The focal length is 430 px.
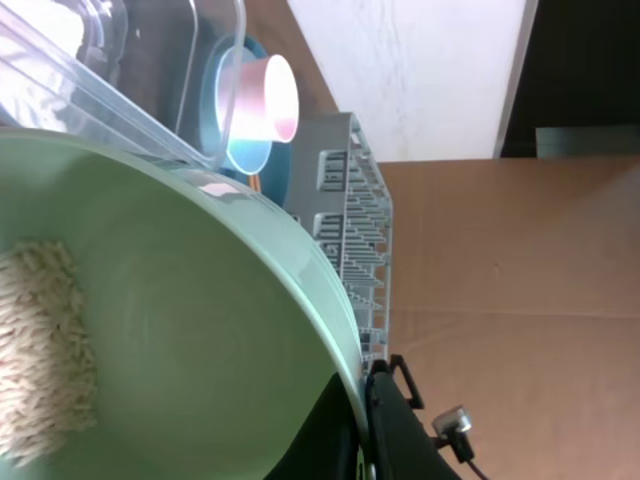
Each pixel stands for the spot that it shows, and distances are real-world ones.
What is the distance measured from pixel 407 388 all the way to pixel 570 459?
62.8cm

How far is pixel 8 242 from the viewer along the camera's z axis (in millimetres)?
123

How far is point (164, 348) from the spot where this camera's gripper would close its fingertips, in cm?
7.3

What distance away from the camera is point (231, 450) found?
0.469ft

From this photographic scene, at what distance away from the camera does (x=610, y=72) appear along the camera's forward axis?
32.25 inches

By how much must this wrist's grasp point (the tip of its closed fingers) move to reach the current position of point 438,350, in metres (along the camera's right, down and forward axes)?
(0.292, 0.244, 0.977)

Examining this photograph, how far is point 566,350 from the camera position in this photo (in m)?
0.982

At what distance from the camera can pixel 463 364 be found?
1.045 meters

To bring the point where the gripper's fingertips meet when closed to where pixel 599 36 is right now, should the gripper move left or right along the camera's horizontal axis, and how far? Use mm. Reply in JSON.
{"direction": "right", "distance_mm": 493}

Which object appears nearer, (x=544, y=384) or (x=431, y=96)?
(x=431, y=96)

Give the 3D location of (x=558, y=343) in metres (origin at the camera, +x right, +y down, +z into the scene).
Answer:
(0.572, 0.248, 0.991)

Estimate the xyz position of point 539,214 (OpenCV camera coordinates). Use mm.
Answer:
(569, -68, 1077)

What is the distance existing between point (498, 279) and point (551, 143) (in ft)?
1.237

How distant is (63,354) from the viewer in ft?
0.449

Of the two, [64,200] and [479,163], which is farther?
[479,163]

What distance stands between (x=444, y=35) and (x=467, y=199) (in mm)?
525

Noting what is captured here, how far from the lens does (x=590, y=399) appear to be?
3.092 ft

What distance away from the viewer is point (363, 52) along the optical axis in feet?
2.563

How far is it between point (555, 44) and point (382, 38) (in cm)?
32.2

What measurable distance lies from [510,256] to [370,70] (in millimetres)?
590

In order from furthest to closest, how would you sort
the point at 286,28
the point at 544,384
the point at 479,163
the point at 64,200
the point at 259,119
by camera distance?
the point at 479,163 > the point at 544,384 > the point at 286,28 > the point at 259,119 > the point at 64,200

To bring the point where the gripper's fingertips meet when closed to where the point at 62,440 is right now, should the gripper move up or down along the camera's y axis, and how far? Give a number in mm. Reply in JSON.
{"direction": "down", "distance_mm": 27}

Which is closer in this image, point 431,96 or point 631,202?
point 431,96

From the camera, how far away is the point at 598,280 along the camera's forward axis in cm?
99.7

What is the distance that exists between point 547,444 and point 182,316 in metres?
1.088

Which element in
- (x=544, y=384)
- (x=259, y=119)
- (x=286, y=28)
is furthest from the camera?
(x=544, y=384)

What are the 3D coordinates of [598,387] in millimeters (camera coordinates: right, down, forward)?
(643, 341, 943)
